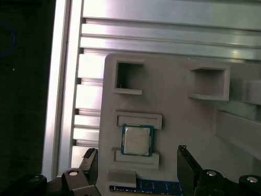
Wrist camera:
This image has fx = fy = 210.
To grasp the cpu at pixel (136, 139), the gripper must open about 4 cm.
